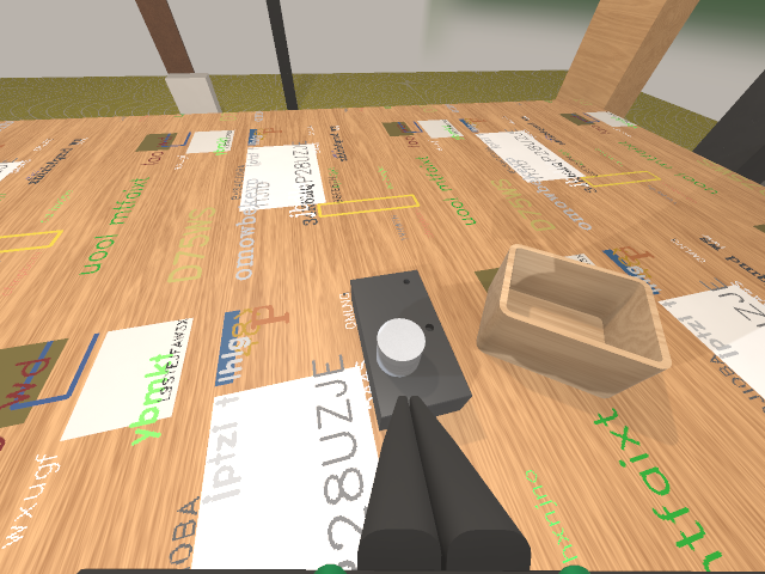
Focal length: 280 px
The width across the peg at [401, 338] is 2.7 cm.
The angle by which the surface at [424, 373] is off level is 0 degrees.
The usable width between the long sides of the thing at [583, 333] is 6.5 cm.
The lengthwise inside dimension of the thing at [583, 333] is 8.6 cm.
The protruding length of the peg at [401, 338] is 2.2 cm.
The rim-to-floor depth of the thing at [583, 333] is 4.4 cm.
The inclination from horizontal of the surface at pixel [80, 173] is 0 degrees.
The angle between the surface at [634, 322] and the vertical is 0 degrees.
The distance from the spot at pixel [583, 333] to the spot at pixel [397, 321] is 16.0 cm.
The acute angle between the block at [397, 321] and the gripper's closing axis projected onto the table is 76 degrees.
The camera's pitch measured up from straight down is 40 degrees.
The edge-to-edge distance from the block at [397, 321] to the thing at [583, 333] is 3.2 cm.
